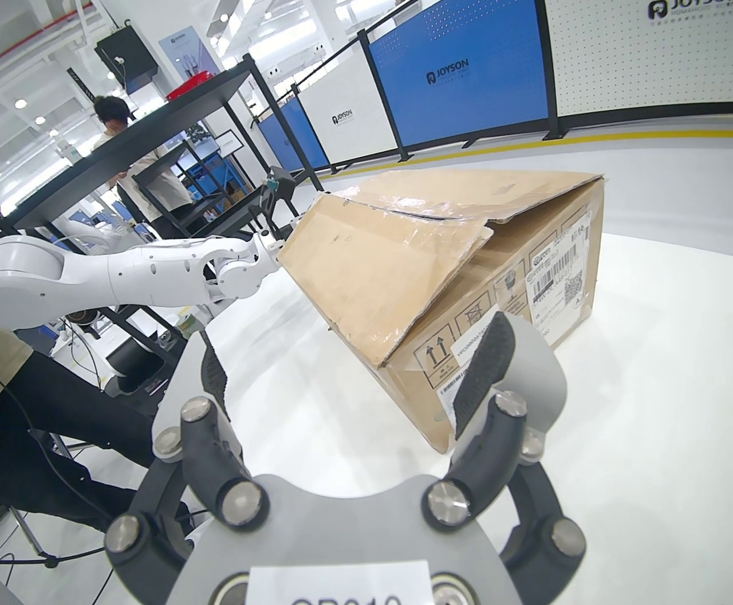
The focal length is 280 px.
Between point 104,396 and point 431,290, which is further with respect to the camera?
point 104,396

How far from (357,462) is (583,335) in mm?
290

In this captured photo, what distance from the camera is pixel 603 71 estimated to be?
57.52 inches

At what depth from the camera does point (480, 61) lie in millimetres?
1854

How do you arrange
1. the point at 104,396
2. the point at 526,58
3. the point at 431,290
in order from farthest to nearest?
the point at 526,58, the point at 104,396, the point at 431,290

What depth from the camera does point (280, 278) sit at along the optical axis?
752 millimetres

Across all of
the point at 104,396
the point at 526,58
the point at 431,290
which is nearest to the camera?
the point at 431,290

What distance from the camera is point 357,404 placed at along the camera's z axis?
37.0 centimetres

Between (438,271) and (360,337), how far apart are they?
0.07 m

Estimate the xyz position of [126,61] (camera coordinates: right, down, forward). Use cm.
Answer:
(-255.6, -273.1, 277.7)

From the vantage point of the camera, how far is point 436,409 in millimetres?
240

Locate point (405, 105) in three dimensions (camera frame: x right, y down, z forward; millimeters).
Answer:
(447, -1853, 2475)

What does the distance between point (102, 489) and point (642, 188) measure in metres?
2.36

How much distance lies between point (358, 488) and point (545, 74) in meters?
2.52

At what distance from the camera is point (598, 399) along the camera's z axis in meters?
0.25

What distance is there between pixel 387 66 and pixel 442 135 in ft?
2.49

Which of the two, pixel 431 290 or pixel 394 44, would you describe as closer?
pixel 431 290

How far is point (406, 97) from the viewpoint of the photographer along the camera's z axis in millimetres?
2408

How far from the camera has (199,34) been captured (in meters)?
2.99

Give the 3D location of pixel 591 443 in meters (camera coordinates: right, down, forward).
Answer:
(0.204, 0.119, 0.231)

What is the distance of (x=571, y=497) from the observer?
215 mm

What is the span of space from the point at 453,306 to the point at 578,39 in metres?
2.35

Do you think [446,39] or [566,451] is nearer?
[566,451]
